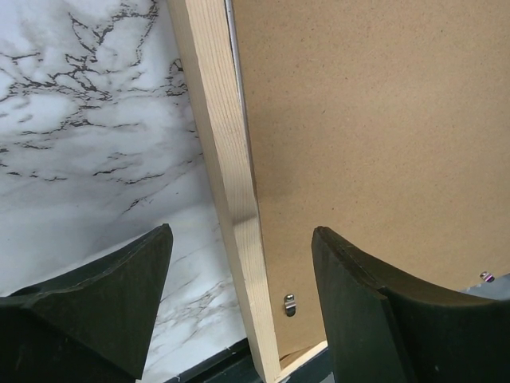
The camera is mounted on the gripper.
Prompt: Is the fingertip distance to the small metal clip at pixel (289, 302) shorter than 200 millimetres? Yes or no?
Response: Yes.

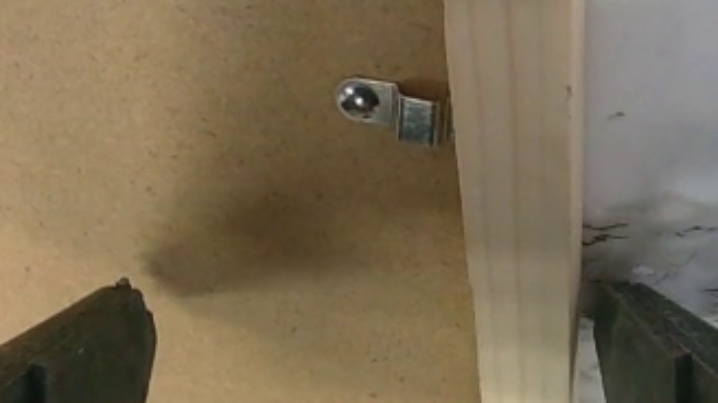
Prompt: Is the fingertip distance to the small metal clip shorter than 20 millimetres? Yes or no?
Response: No.

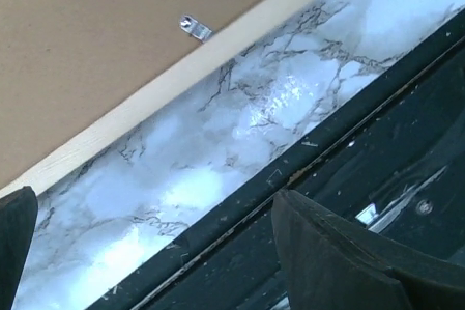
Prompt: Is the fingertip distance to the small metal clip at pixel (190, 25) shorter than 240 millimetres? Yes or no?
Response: Yes.

